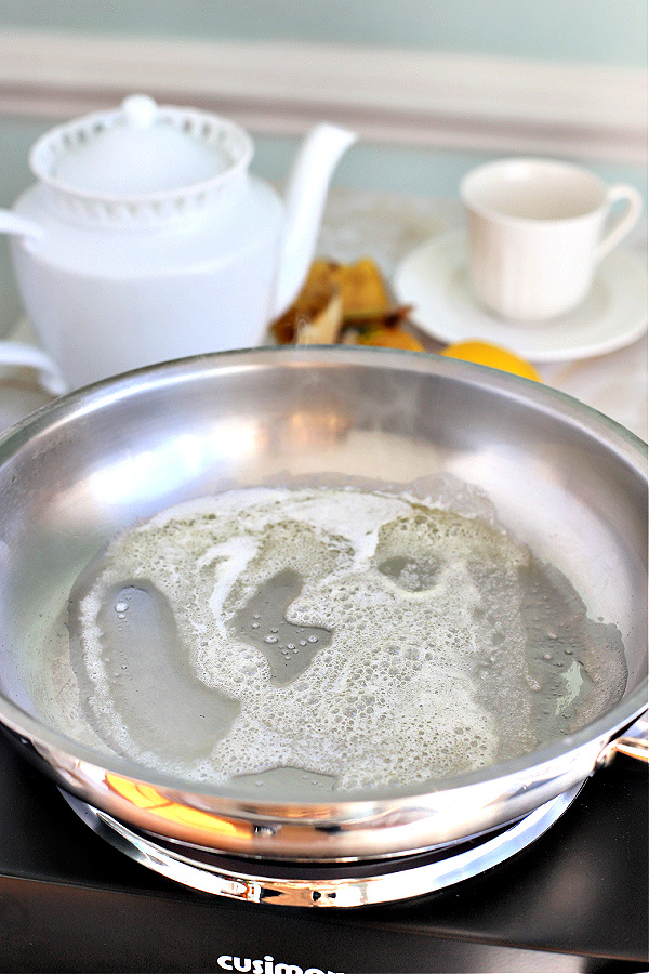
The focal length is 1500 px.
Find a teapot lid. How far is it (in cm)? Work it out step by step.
Position in the image: (142, 155)
Edge pixels: (31, 161), (252, 148)
Size in the image = √((252 - 31)² + (161 - 148)²) = 221 px
Actual size ≈ 11.6 cm
Depth = focal length · actual size / size in the image = 1500 · 11.6 / 221 = 78.7 cm
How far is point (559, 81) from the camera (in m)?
1.055
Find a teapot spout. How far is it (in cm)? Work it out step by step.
Position in the image: (305, 207)
Edge pixels: (275, 317), (329, 124)
Size in the image = √((329 - 275)² + (317 - 124)²) = 200 px
Actual size ≈ 11.4 cm
Depth = focal length · actual size / size in the image = 1500 · 11.4 / 200 = 85.5 cm
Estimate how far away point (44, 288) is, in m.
0.772
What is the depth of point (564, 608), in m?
0.646
